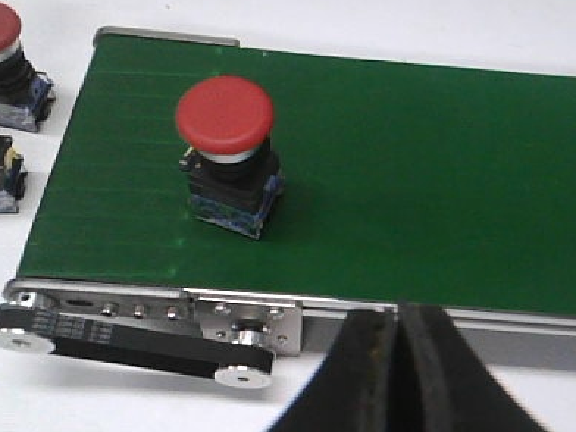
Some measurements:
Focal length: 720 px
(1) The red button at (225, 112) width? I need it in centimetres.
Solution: 3.8 centimeters
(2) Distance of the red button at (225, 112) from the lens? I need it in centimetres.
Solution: 29.4 centimeters
